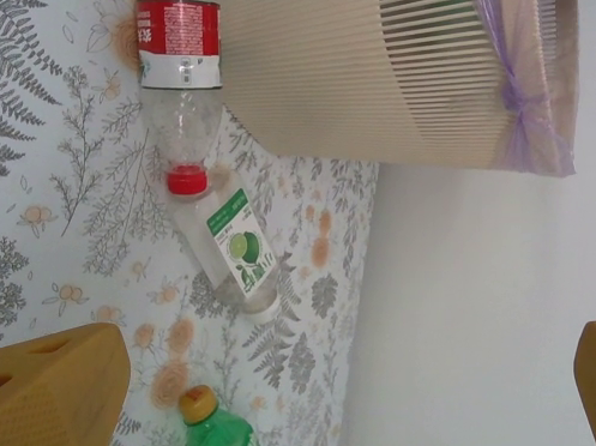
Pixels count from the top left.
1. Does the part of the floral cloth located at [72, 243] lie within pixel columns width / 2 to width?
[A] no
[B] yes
[A] no
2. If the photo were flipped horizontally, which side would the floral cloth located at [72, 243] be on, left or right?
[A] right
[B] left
[A] right
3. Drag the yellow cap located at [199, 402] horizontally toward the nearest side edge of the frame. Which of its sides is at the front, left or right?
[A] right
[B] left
[B] left
